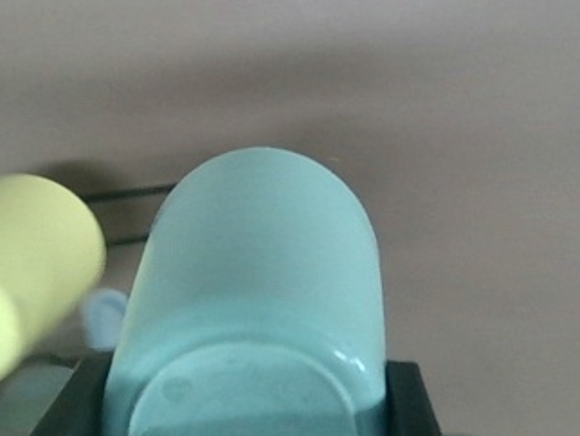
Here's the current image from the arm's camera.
In this image, which is closer: the cup @ <251, 319> or pixel <476, 87>? Tell me briefly.
Going with the cup @ <251, 319>.
